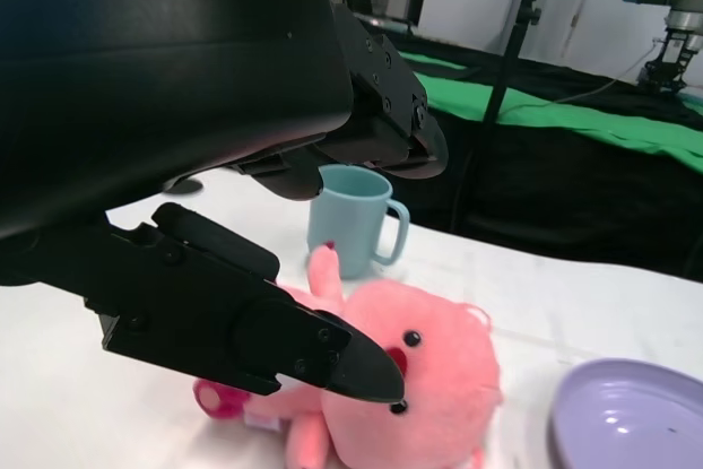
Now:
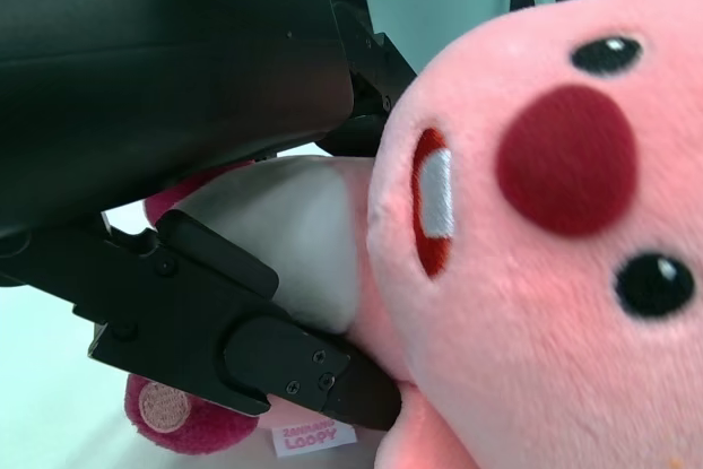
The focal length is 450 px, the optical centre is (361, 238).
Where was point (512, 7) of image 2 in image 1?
[389, 215]
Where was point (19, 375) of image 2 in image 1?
[96, 404]
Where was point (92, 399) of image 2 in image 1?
[155, 421]
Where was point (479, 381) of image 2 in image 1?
[373, 422]
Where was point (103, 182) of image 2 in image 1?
on the gripper
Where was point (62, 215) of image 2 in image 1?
on the gripper
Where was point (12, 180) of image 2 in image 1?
on the gripper
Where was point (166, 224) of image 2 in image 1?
on the gripper
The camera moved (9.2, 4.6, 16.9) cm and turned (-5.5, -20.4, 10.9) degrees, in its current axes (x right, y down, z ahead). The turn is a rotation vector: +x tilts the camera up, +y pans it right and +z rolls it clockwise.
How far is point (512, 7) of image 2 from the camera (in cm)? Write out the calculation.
Same point in image 1: (389, 215)
Lens distortion: small
Corrected for the turn = (389, 215) rotated by (5.5, 20.4, -10.9) degrees = (551, 145)
Shift in y = 145 − 7 = 138 px
Pixels from centre = 145 − 238 = -93 px
Depth = (focal length × move down − pixels from centre × move ahead) / shift = (450 × 4.6 − (-93) × 16.9) / 138 = (2070 − (-1571.7)) / 138 = 3641.7 / 138 = 26.4 cm
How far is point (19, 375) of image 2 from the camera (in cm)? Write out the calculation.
Same point in image 1: (96, 404)
Lens distortion: small
Corrected for the turn = (96, 404) rotated by (5.5, 20.4, -10.9) degrees = (311, 367)
Shift in x = 311 − 19 = 292 px
Pixels from centre = 311 − 361 = -50 px
Depth = (focal length × move right − pixels from centre × move ahead) / shift = (450 × 9.2 − (-50) × 16.9) / 292 = (4140 − (-845)) / 292 = 4985 / 292 = 17.1 cm
